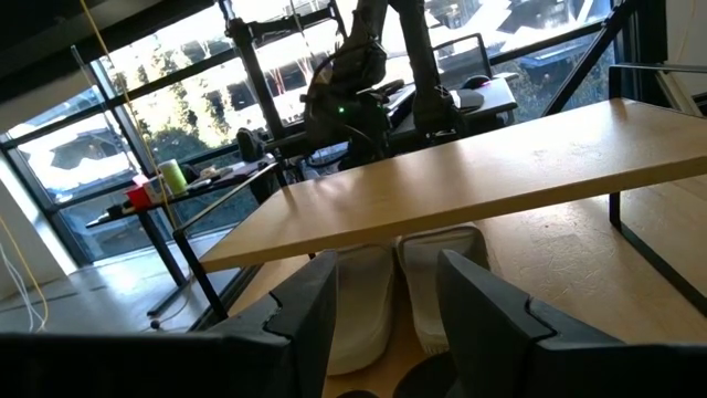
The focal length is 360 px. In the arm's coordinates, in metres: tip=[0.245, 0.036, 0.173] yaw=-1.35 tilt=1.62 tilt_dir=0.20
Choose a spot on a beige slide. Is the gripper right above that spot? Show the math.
Beige slide: at (460, 238)
Going straight down, the gripper lands: below the picture
Offset right in the picture ≈ 0.070 m
Offset up in the picture ≈ 0.276 m
Picture right, in the arm's axes = (cos(yaw), sin(yaw)) = (cos(-1.35), sin(-1.35)) = (0.219, -0.976)
Picture up, in the arm's axes = (-sin(yaw), cos(yaw)) = (0.976, 0.219)
Move = offset right × picture right + offset up × picture up = 0.070 × (0.219, -0.976) + 0.276 × (0.976, 0.219) = (0.285, -0.008) m
Target = tip + move = (0.245, 0.036) + (0.285, -0.008) = (0.530, 0.028) m
Distance to move = √(0.285² + (-0.008)²) = 0.285 m
Lined up (within 0.02 m)? 0.285 ≥ 0.02, so no
